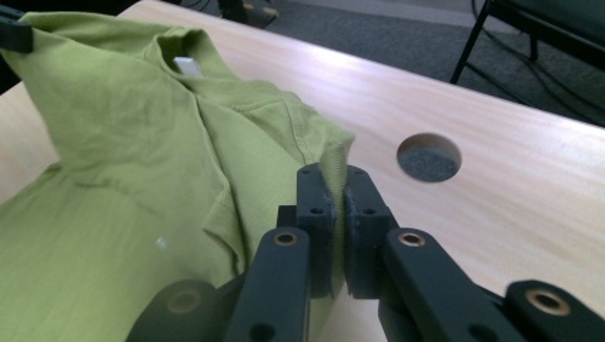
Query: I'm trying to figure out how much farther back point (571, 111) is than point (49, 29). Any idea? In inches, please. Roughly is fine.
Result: 28in
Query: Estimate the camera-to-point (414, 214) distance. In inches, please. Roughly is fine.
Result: 9in
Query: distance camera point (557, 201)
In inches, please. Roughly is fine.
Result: 8in
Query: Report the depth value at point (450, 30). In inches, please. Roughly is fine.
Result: 49in
